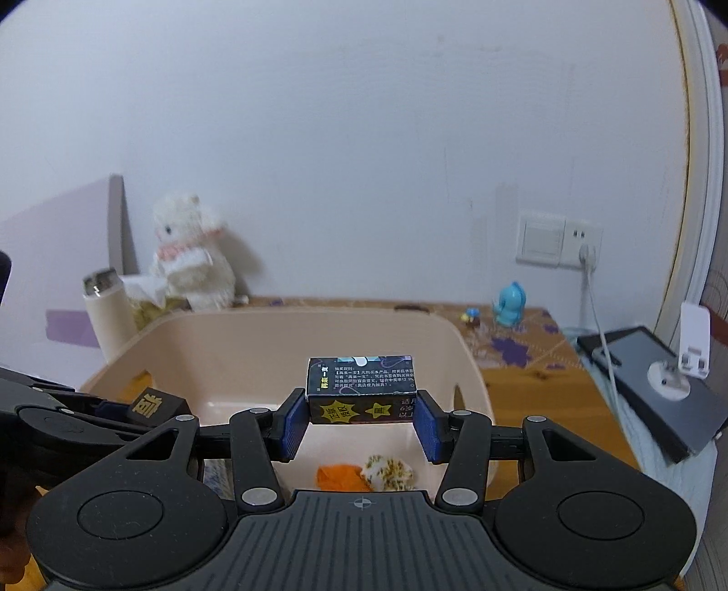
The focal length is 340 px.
Could you estimate how far the point at column 585, row 188 is from the camera?
Answer: The depth is 468 mm.
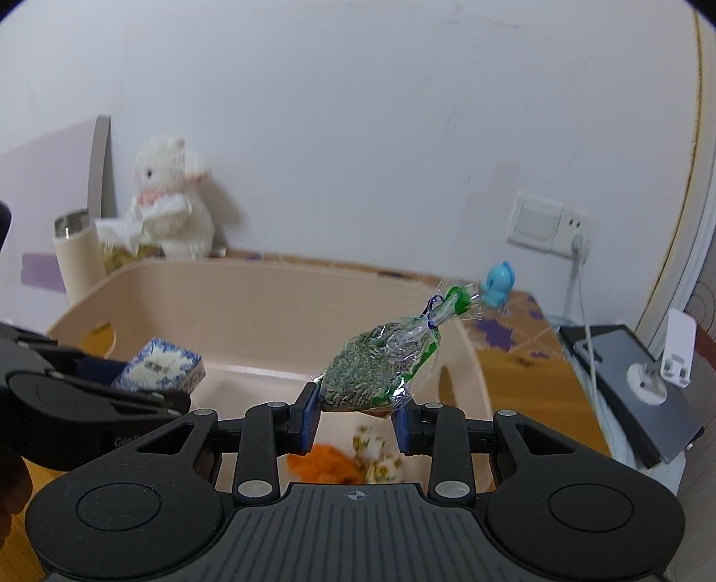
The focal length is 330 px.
Could you estimate how far the point at column 545, row 395 is from the camera?
Answer: The depth is 338 mm.
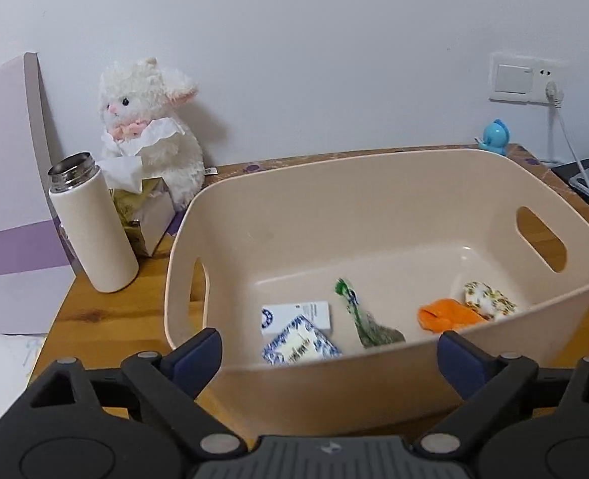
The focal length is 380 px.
Could you estimate how far the point at column 327, row 381 is from the camera?
Answer: The depth is 178 mm.
